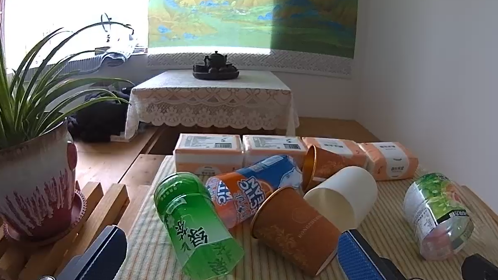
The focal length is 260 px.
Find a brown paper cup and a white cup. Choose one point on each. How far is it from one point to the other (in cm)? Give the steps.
Brown paper cup: at (285, 222), depth ≈ 24.3 cm
White cup: at (348, 194), depth ≈ 26.4 cm
Offset in the image plane ≈ 8.0 cm
Depth offset = 26.4 − 24.3 = 2.1 cm
Total distance = √(offset in the image plane² + depth offset²) = √(8.0² + 2.1²) = 8.3 cm
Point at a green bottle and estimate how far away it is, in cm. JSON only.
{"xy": [206, 251], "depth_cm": 21.6}
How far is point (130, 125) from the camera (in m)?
1.091
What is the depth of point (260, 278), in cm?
24.3
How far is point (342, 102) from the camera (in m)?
1.807
